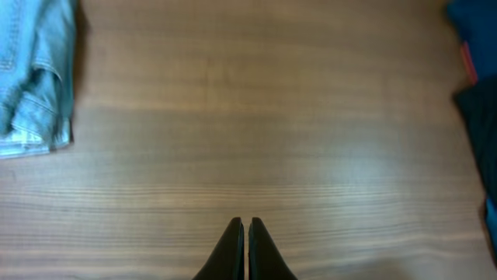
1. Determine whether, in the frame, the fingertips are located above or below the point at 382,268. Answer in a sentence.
In the frame, the fingertips are above the point at 382,268.
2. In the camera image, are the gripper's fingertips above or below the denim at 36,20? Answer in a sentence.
The gripper's fingertips appear below the denim at 36,20 in the camera image.
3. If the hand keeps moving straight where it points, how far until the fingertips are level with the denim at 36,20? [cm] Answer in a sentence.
Depth-wise, along the approach, the denim at 36,20 lies in front of the fingers by 30.7 cm.
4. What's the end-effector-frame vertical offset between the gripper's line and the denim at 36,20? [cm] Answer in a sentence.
In the end effector frame, the vertical misalignment between the approach axis and the denim at 36,20 is 6.9 cm up.
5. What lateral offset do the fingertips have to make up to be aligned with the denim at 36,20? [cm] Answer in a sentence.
The lateral move that lines the hand up with the denim at 36,20 is 29.1 cm to the left.
